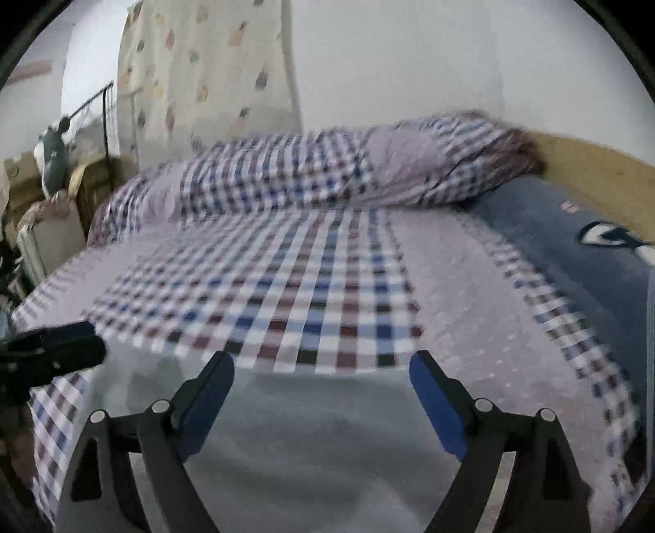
> Distance of pixel x=269, y=102 from the lens?
a: 0.992 m b: 2.061 m
a
> Distance of pixel x=206, y=383 from the lens?
a: 0.084 m b: 0.142 m
a
> Distance of pixel x=139, y=158 from the lens?
a: 0.573 m b: 1.142 m c: 2.277 m d: 4.538 m
b
> Distance of pixel x=262, y=100 from the lens?
a: 0.987 m b: 3.872 m c: 1.955 m d: 0.499 m
a
> Distance of pixel x=458, y=294 from the lens?
a: 1.837 m b: 0.180 m c: 0.391 m d: 0.847 m
c
> Distance of pixel x=367, y=125 from the lens?
a: 4.745 m b: 2.188 m c: 1.008 m
c
